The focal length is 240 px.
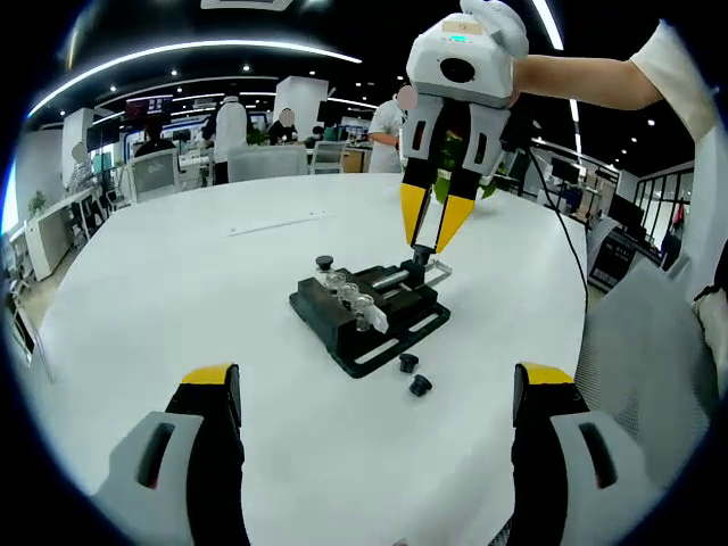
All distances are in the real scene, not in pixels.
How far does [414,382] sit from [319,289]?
0.13m

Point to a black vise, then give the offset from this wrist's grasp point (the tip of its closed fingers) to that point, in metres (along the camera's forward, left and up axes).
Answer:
(364, 341), offset (0.109, 0.012, -0.017)

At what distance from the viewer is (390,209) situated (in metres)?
0.70

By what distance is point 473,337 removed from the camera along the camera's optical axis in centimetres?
25.7

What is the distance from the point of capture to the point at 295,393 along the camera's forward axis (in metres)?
0.17

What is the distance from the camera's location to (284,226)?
19.57 inches

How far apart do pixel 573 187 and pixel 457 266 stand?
5.14 meters

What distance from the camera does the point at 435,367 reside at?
0.21 metres

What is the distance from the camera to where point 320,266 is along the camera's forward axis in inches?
9.78

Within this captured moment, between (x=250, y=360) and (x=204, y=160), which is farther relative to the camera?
(x=204, y=160)

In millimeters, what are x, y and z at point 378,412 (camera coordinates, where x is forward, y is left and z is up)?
(168, -4, -121)

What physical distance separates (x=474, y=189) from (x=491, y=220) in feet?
2.27

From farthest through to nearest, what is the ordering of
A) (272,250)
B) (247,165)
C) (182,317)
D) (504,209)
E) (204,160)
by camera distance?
(204,160) → (247,165) → (504,209) → (272,250) → (182,317)

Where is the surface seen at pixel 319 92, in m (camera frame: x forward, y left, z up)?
(4.291, 1.204, 3.803)

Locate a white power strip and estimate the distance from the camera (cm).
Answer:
(273, 224), 49.8 cm

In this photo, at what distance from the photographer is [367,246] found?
0.45 m

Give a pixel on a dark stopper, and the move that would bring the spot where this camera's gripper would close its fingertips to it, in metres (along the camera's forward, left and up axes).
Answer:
(324, 264), offset (0.132, 0.054, 0.057)

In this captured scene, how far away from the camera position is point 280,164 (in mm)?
1196

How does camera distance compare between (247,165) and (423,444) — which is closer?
(423,444)

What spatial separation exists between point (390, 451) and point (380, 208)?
2.075 feet
